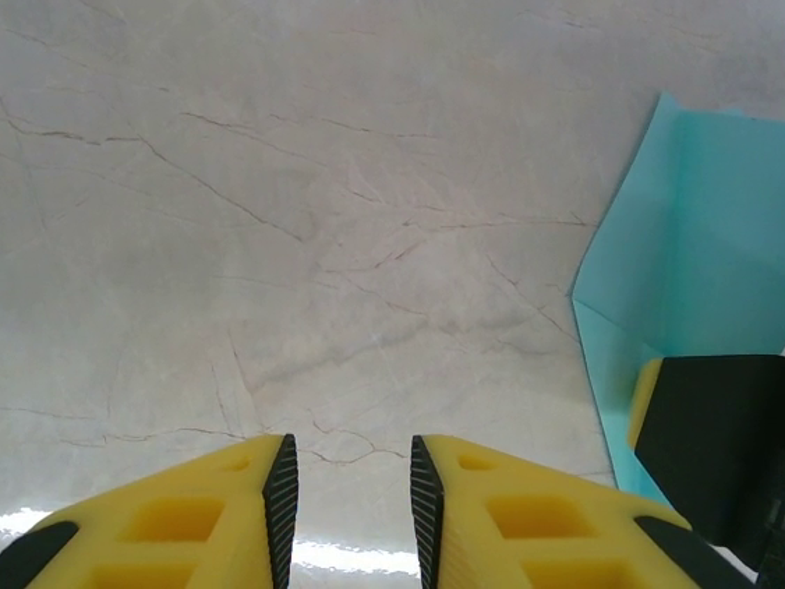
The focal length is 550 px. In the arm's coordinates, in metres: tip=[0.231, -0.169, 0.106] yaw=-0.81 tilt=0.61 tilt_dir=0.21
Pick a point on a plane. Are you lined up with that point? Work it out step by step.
Plane: pixel (700, 296)
Going straight down, the gripper lands at: (256, 379)
Error right in the picture ≈ 0.182 m
Error up in the picture ≈ 0.026 m
Picture right, in the arm's axes = (cos(yaw), sin(yaw)) = (cos(-0.81), sin(-0.81)) = (0.689, -0.724)
Picture up, in the arm's axes = (-sin(yaw), cos(yaw)) = (0.724, 0.689)
Move = error right × picture right + error up × picture up = 0.182 × (0.689, -0.724) + 0.026 × (0.724, 0.689) = (0.144, -0.114) m
Goal = tip + move = (0.231, -0.169) + (0.144, -0.114) = (0.375, -0.283) m
Distance to move = √(0.144² + (-0.114)²) = 0.184 m
Lined up (within 0.02 m)? 0.184 ≥ 0.02, so no
